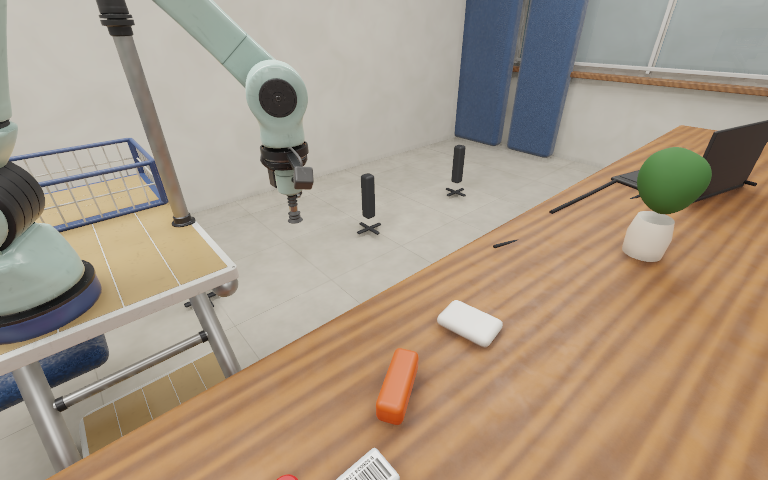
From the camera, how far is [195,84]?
2716 millimetres

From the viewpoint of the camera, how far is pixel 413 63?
399.1cm

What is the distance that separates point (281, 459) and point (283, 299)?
1.575 metres

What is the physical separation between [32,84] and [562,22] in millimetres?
4204

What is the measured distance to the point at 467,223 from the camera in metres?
2.874

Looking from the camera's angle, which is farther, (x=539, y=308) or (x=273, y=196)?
(x=273, y=196)

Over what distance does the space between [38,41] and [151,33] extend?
59.6 cm

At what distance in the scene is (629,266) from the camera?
3.422ft

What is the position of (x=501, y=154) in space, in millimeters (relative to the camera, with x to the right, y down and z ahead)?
(1383, -1006, 4314)

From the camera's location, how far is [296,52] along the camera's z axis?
10.215 ft

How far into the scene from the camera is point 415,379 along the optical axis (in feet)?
2.374

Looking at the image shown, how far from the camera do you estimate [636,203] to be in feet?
4.571

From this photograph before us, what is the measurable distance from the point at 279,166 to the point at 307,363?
430 mm

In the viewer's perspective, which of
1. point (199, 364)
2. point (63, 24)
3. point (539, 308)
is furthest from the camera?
point (63, 24)

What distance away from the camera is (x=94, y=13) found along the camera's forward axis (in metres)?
2.223

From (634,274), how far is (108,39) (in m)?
3.069

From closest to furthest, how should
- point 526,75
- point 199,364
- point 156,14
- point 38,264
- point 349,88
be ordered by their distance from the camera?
point 38,264, point 199,364, point 156,14, point 349,88, point 526,75

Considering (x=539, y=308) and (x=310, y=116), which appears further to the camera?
(x=310, y=116)

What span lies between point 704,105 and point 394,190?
272.6cm

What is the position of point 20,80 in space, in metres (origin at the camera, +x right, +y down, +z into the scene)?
(-2.112, -0.927, 2.129)

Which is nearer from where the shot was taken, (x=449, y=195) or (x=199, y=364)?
(x=199, y=364)

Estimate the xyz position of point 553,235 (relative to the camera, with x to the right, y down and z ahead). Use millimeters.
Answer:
(553, -15, 1195)

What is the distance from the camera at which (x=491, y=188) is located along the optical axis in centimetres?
345.8
